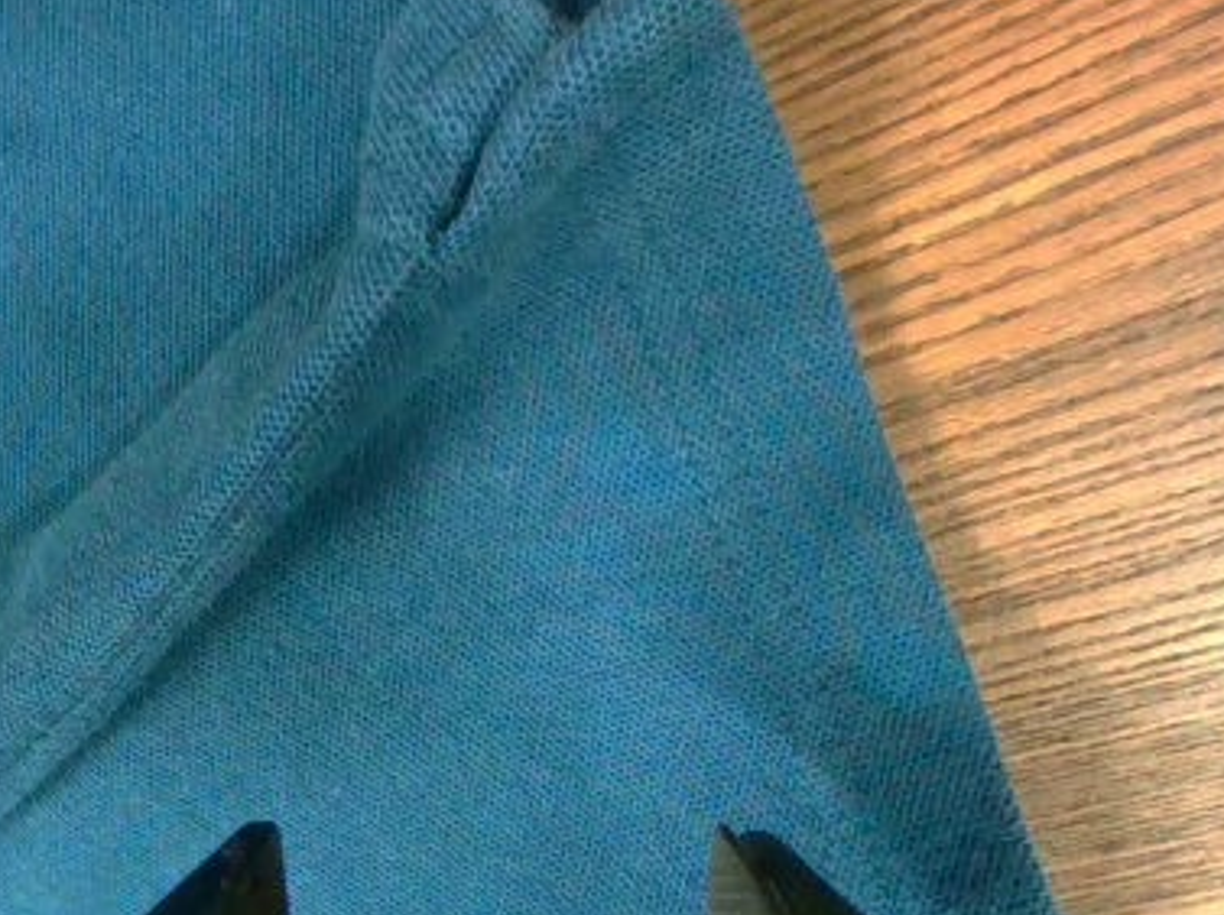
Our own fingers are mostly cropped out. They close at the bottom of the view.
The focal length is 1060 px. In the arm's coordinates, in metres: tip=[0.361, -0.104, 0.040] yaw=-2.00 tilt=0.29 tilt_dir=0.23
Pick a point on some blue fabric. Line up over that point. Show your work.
Blue fabric: pixel (189, 442)
Going straight down, the gripper lands at: (591, 674)
Offset right in the image: about -0.058 m
Offset up in the image: about 0.030 m
Image right, in the arm's axes = (cos(yaw), sin(yaw)) = (cos(-2.00), sin(-2.00)) = (-0.416, -0.909)
Image up, in the arm's axes = (-sin(yaw), cos(yaw)) = (0.909, -0.416)
Move = offset right * image right + offset up * image up = -0.058 * (-0.416, -0.909) + 0.030 * (0.909, -0.416) = (0.051, 0.040) m
New position = tip + move = (0.361, -0.104) + (0.051, 0.040) = (0.412, -0.064) m
Length of the move = sqrt(0.051^2 + 0.040^2) = 0.065 m
Lined up before the move (within 0.02 m)? 0.065 >= 0.02, so no
